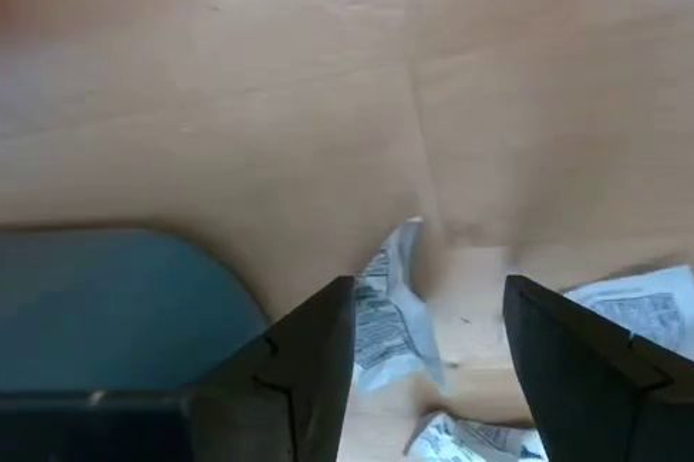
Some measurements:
In the wrist camera image, the vertical offset of the white packet at [396, 334] from the gripper's pointing line is 1.4 cm down.
Relative to the jaws, the side-to-side position of the white packet at [396, 334] is 0.7 cm to the left.
